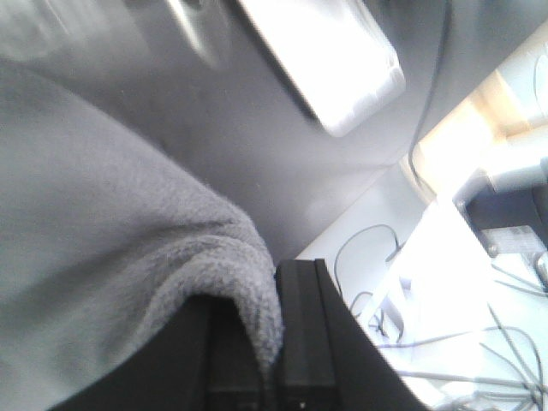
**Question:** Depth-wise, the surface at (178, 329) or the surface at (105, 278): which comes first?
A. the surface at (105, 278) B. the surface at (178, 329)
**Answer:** B

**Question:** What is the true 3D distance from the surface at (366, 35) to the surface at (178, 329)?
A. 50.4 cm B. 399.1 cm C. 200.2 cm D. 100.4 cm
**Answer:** A

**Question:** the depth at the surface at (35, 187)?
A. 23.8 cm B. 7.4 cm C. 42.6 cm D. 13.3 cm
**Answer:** A

